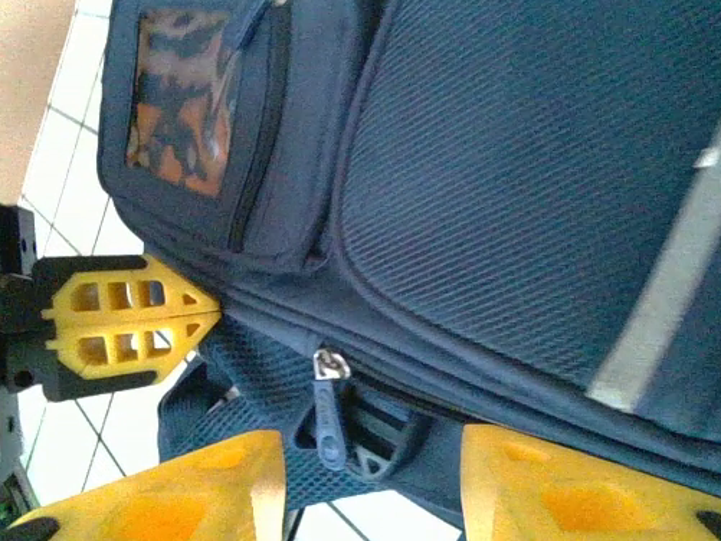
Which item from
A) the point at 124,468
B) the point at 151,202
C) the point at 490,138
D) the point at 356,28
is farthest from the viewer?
the point at 124,468

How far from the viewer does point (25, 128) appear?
61.8cm

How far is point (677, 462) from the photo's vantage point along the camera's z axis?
13.2 centimetres

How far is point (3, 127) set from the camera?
2.057ft

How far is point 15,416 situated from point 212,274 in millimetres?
90

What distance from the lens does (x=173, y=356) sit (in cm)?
22.4

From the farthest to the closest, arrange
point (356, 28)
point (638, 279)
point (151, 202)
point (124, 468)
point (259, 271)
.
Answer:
point (124, 468), point (151, 202), point (259, 271), point (356, 28), point (638, 279)

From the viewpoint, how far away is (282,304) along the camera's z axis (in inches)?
8.48

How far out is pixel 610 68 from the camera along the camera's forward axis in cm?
13.9

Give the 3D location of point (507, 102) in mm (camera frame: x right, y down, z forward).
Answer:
(40, -46, 153)

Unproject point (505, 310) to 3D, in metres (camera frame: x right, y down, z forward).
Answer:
(0.037, 0.010, 0.147)

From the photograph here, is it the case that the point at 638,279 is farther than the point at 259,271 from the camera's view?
No

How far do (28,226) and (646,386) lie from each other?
0.239 meters

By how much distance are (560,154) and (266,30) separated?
132mm

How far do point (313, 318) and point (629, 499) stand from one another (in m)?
0.147

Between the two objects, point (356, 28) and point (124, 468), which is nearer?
point (356, 28)

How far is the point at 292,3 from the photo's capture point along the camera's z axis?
0.208 m

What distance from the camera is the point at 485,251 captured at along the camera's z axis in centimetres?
15.2

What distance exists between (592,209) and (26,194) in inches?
24.23

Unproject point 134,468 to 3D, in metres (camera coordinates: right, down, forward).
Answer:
(-0.152, 0.133, 0.384)

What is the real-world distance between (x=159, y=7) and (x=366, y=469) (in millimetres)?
234

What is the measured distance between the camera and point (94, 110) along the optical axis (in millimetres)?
500
